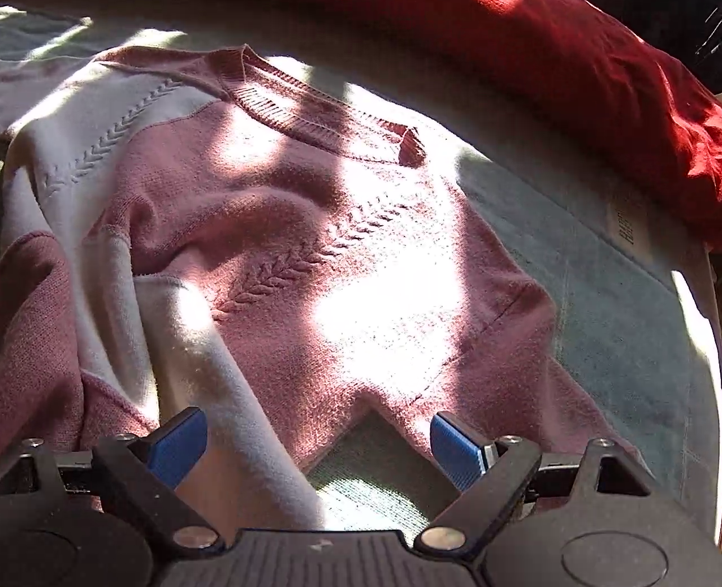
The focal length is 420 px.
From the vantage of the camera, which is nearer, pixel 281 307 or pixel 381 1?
pixel 281 307

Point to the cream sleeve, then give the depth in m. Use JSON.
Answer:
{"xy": [231, 393], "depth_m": 0.172}

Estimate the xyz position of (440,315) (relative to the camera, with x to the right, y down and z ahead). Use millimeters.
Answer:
(51, 14, 271)

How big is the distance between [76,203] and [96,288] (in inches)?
3.48

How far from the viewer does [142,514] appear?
5.6 centimetres

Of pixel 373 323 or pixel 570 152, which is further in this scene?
pixel 570 152

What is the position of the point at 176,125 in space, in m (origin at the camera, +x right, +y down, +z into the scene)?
(-0.145, -0.138, 0.299)

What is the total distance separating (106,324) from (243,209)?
0.111 m

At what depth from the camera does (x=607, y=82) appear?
438 millimetres

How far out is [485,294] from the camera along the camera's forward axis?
29.8cm

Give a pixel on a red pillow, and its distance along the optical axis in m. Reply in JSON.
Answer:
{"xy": [532, 42], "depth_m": 0.429}

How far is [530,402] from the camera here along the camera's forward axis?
0.250 meters

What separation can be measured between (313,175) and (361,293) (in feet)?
0.328

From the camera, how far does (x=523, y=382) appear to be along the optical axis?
256mm

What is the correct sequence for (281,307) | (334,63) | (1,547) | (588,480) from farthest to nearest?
1. (334,63)
2. (281,307)
3. (588,480)
4. (1,547)

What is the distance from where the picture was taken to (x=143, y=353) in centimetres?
19.0

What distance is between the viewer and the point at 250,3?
0.485 metres

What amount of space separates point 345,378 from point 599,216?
14.78 inches

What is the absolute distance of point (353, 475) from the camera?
21.5 centimetres
